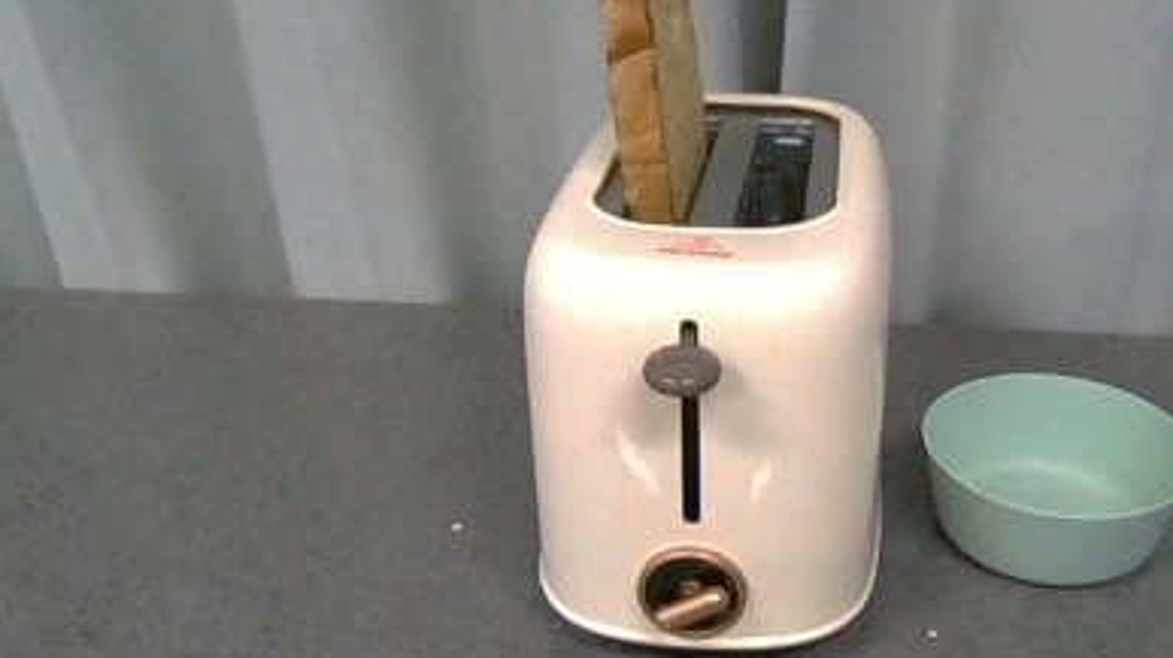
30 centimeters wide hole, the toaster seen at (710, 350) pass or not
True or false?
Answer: true
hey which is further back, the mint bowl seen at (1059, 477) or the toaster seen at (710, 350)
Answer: The mint bowl is the more distant one.
